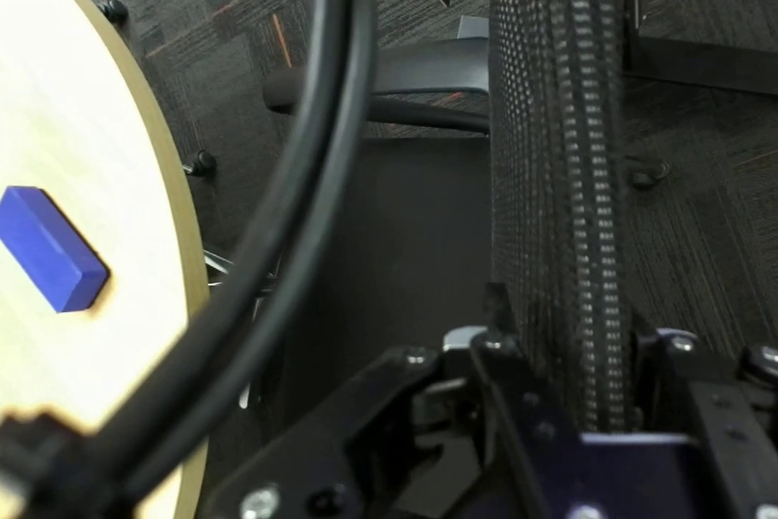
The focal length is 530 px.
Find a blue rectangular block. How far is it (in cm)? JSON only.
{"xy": [50, 248], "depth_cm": 46.7}
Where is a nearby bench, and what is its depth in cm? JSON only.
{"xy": [117, 145], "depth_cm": 46.6}
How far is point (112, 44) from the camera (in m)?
0.485
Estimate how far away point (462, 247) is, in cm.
64.1
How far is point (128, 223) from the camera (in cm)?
47.0
